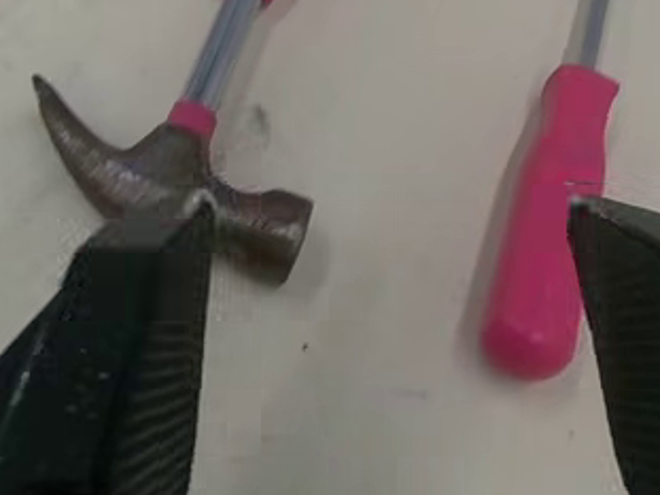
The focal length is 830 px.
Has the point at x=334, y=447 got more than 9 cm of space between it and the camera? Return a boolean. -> true
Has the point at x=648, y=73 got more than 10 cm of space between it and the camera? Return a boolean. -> true
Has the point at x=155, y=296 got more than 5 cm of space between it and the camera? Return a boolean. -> true
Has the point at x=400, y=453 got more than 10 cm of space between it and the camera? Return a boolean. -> true
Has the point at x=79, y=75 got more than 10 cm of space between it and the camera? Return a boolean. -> true
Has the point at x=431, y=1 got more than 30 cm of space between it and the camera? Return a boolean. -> false
